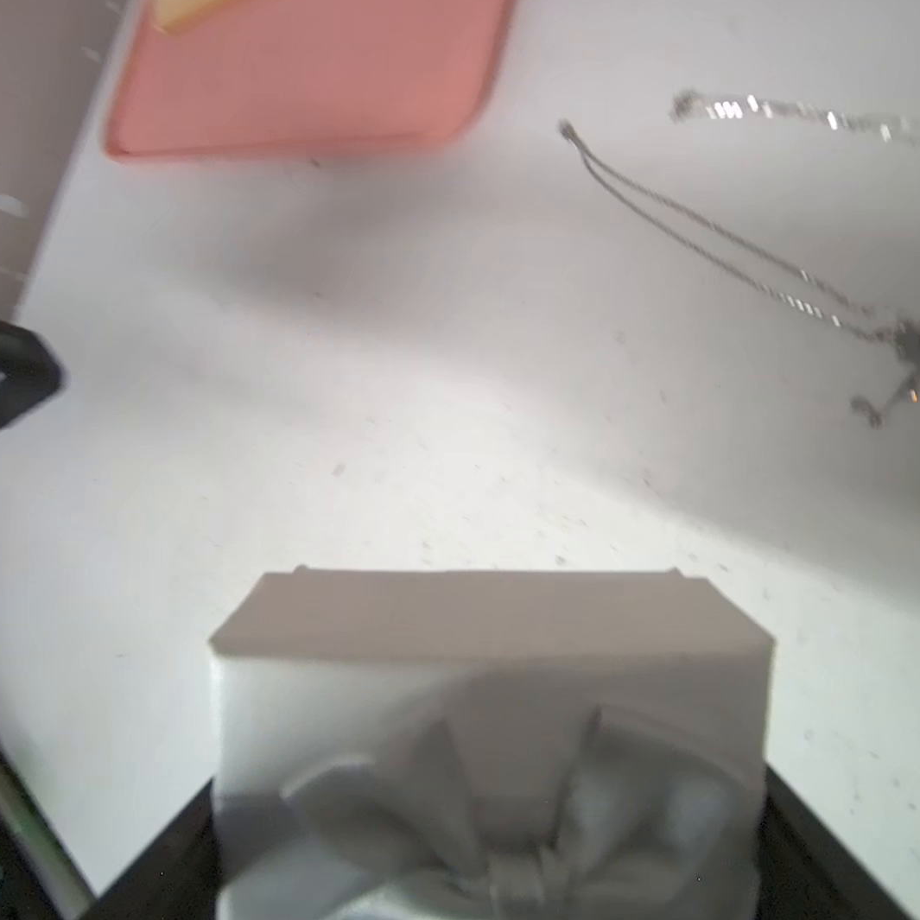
> how far to the silver ribbon bow at pixel 582,916 from the fingertips
(in metres)
~0.026 m
